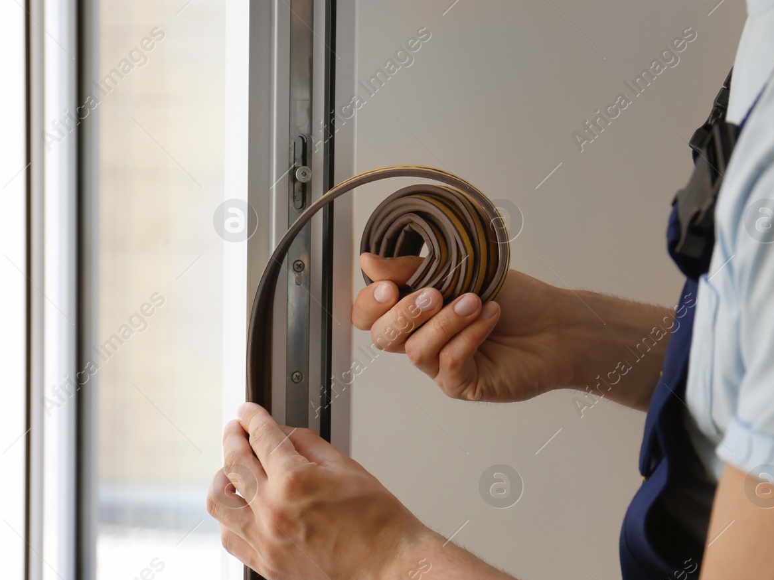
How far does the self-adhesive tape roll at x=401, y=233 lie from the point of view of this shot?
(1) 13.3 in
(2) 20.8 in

2

